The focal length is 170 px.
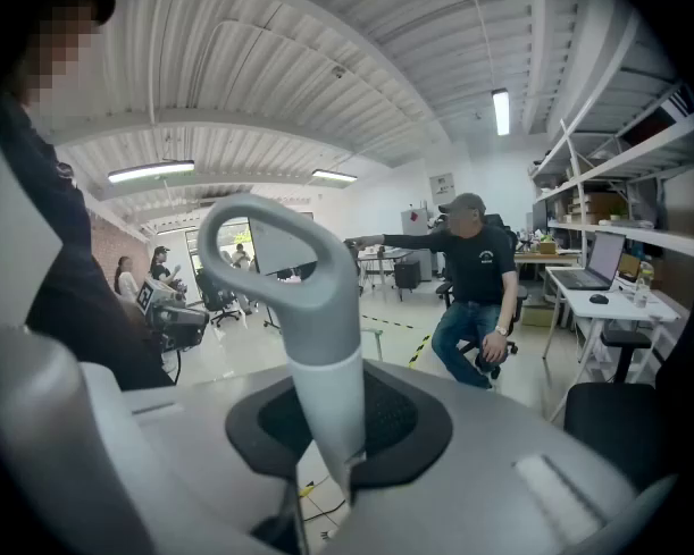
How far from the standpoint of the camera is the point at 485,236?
84.9cm

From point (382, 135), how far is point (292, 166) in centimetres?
200.7

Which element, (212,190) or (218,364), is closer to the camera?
(218,364)

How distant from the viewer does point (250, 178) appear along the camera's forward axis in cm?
311.7

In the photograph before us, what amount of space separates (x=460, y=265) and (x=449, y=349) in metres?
0.523

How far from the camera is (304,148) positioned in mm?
2699

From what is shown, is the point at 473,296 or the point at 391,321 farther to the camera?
the point at 391,321

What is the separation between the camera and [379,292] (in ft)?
11.182

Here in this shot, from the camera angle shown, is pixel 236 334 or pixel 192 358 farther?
pixel 236 334

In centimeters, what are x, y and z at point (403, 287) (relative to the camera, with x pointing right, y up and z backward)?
(111.8, -20.1, -328.4)

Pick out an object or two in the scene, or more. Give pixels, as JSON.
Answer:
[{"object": "grey handle", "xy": [318, 359]}]

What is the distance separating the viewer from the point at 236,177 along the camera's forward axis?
9.518 feet

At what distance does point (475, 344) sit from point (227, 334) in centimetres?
334.9

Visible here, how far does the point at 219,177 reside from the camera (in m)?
2.645

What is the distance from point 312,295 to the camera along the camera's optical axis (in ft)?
0.204

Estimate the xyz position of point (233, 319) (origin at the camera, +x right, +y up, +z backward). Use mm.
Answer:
(-2342, -874, -3101)

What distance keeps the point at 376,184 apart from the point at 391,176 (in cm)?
47.4

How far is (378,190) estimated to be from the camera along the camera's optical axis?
4178mm
